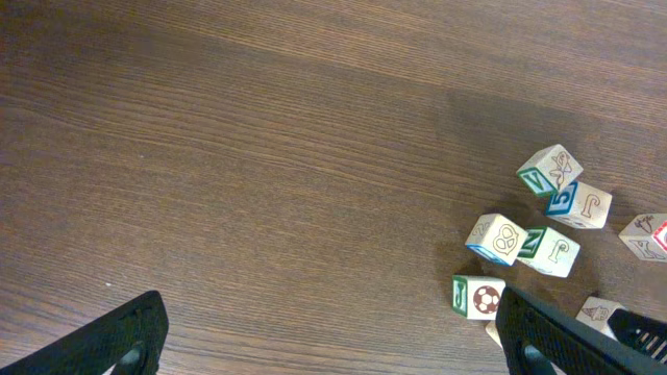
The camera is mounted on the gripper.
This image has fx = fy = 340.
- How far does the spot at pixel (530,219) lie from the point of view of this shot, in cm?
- 30.2 centimeters.
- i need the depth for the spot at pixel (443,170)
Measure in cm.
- 30.4 centimeters.
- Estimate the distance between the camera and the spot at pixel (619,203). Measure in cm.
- 30.9 centimeters.
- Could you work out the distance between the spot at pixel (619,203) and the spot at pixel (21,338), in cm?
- 52.3 centimeters.
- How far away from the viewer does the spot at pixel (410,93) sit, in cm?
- 31.3 centimeters.
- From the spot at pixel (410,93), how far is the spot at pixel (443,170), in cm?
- 7.8 centimeters.
